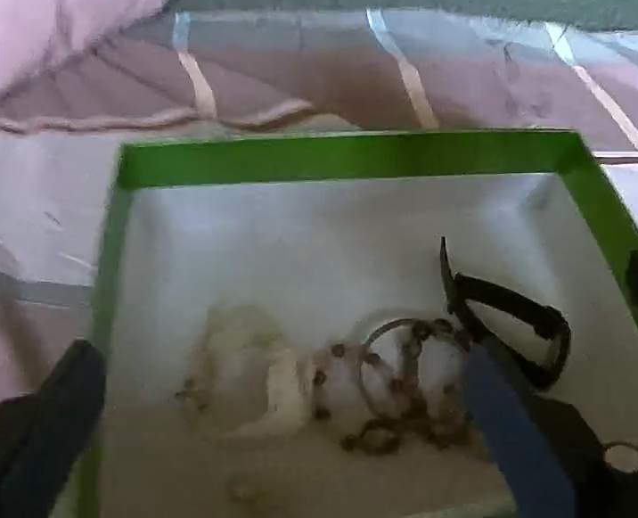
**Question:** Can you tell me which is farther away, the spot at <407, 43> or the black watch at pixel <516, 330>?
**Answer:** spot at <407, 43>

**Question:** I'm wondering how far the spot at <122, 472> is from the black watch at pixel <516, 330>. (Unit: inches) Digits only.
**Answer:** 8.6

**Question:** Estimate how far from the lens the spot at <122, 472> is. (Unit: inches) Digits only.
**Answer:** 9.3

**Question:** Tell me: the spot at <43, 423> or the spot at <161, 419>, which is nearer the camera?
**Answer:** spot at <43, 423>

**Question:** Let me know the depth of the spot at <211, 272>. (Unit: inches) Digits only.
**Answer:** 12.4

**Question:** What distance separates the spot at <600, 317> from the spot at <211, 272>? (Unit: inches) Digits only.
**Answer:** 9.0

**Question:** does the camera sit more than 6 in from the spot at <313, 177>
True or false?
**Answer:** true

